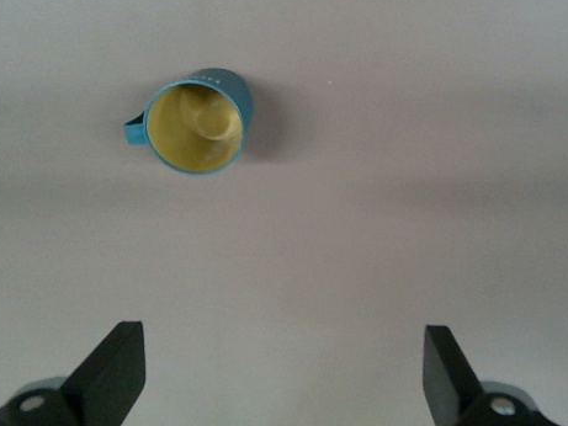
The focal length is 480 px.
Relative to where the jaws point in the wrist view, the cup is 2.4 inches up.
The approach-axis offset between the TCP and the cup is 13.2 inches.
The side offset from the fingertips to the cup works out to 4.5 inches left.
